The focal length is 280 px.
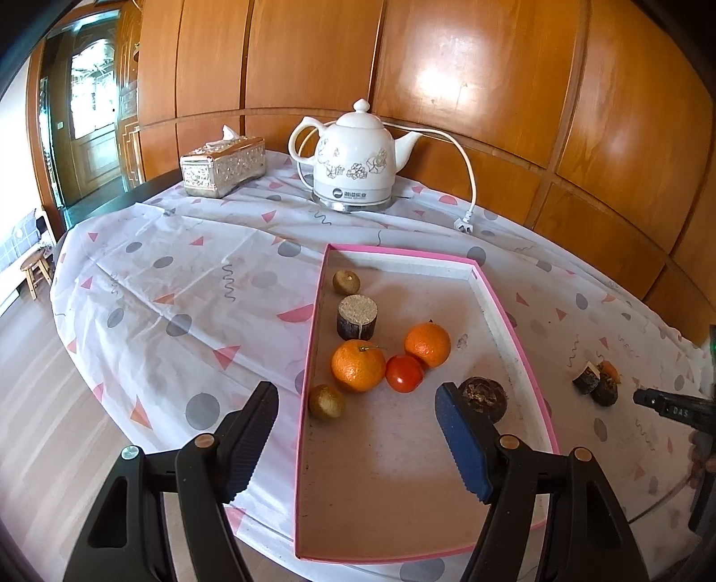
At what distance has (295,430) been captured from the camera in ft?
0.60

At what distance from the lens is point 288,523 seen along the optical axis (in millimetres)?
140

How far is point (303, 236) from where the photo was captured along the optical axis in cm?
36.8

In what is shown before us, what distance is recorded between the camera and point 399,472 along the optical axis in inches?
6.51

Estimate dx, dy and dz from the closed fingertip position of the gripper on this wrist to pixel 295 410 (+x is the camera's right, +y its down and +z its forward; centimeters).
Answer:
(-4.5, 3.9, 6.3)

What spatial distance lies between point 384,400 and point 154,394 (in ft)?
0.65

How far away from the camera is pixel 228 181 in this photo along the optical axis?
1.552 ft

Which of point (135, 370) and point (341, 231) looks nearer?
point (135, 370)

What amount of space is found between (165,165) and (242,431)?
1244mm

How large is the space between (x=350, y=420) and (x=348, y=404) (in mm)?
13

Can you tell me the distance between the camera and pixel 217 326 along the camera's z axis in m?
0.24

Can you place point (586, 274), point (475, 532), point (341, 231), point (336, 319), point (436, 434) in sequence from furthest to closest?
1. point (586, 274)
2. point (341, 231)
3. point (336, 319)
4. point (436, 434)
5. point (475, 532)

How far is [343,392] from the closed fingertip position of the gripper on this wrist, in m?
0.08

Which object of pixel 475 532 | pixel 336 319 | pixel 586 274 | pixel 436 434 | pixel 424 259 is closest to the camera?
pixel 475 532

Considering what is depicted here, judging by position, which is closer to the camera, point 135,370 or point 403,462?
point 403,462

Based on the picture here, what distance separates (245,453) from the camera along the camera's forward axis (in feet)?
0.24

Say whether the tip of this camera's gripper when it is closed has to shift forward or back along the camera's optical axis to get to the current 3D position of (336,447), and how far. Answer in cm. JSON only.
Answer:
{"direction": "forward", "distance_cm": 4.4}

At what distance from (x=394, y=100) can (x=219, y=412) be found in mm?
592

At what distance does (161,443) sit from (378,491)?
0.18 meters

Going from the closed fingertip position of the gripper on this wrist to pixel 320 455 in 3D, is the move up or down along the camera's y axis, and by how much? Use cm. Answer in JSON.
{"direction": "down", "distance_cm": 6.3}

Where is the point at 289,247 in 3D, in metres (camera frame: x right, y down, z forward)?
(-0.087, -0.085, 0.347)

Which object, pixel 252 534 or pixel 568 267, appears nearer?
pixel 252 534

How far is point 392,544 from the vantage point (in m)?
0.13

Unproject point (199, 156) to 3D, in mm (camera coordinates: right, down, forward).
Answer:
(-307, -307, 413)

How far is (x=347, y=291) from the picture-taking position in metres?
0.28

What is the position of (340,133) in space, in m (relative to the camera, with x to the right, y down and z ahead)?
(-0.026, -0.291, 0.381)

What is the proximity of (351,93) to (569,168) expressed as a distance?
18.57 inches
